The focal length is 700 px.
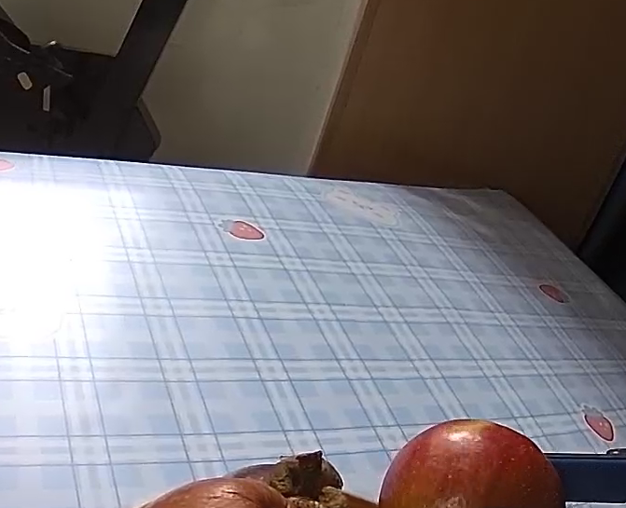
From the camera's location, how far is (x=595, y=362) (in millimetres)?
498

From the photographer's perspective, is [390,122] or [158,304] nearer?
[158,304]

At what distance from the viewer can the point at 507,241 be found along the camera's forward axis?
63.5 cm

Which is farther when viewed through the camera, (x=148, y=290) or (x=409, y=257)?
(x=409, y=257)

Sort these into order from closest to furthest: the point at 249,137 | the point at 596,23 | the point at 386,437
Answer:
the point at 386,437 → the point at 596,23 → the point at 249,137

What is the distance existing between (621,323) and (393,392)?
1.007 feet

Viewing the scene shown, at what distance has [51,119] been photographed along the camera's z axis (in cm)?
108.7

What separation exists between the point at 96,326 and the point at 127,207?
141 mm

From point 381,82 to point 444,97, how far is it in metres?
0.069

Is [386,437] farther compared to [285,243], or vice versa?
[285,243]

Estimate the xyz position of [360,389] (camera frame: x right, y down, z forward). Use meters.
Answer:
(0.027, 0.073, 0.377)

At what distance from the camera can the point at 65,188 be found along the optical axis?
469mm

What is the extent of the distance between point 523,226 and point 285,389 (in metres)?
0.417

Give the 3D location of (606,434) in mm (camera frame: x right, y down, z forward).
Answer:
(198, 109, 422)

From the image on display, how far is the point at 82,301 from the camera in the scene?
0.366 metres

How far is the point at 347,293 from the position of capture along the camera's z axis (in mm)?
461

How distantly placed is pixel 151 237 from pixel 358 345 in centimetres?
15.0

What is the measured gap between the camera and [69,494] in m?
0.253

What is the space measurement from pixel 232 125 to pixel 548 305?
988 millimetres

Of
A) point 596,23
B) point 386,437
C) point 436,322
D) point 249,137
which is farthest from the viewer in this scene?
point 249,137

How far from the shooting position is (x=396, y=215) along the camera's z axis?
596mm

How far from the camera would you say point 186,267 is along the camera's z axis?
0.427m

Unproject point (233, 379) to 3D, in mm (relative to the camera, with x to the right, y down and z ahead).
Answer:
(-40, 64, 349)
